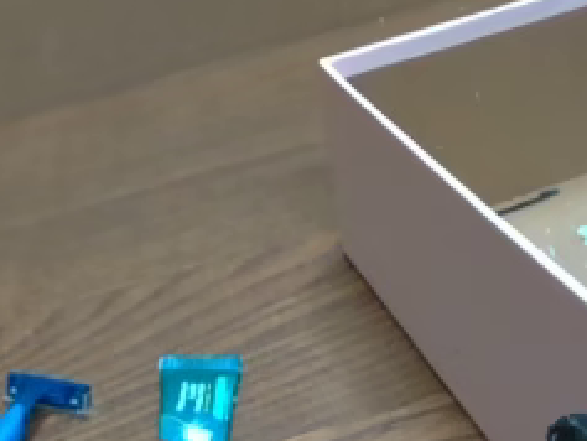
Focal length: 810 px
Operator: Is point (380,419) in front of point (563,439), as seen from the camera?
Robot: Nope
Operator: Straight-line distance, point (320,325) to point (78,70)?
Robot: Around 31.9 centimeters
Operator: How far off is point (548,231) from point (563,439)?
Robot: Around 31.3 centimeters
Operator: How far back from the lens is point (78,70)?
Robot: Around 58.3 centimeters
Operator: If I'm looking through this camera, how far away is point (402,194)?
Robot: Around 30.6 centimeters
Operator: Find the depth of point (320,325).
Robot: Around 36.7 centimeters
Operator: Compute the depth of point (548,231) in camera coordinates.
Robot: Around 40.0 centimeters
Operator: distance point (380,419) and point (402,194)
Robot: Around 8.7 centimeters
